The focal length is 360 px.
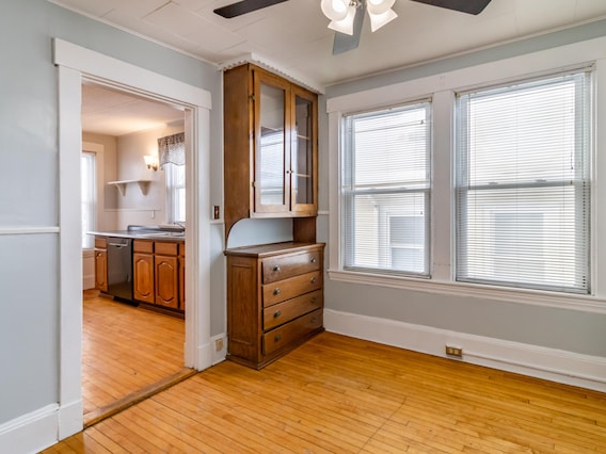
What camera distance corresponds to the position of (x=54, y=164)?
199cm

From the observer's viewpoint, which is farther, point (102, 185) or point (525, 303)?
point (102, 185)

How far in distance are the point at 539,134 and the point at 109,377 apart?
3.57 metres

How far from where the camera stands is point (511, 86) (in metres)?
2.65

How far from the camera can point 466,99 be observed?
2842mm

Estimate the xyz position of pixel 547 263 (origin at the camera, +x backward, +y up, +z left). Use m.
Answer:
(-2.56, -0.26, -1.75)

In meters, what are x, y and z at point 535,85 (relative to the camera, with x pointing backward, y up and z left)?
(-2.57, 1.01, -1.67)

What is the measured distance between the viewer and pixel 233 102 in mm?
2866

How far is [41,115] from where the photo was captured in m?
1.93

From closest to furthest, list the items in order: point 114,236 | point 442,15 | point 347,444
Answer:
1. point 347,444
2. point 442,15
3. point 114,236

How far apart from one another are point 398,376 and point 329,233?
145 cm

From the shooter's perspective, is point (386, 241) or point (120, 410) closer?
point (120, 410)

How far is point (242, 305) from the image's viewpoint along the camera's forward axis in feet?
9.44

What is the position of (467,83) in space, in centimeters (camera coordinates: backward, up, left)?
(-277, 111, -127)

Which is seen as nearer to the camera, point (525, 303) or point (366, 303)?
point (525, 303)

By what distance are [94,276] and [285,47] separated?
4691 mm

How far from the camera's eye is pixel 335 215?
137 inches

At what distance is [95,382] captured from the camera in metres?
2.59

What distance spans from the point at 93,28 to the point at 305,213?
2056mm

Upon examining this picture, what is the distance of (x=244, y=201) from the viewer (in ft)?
9.24

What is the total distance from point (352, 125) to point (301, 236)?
1213mm

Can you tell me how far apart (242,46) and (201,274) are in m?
1.72

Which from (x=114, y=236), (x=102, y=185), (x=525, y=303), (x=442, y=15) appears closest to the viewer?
(x=442, y=15)
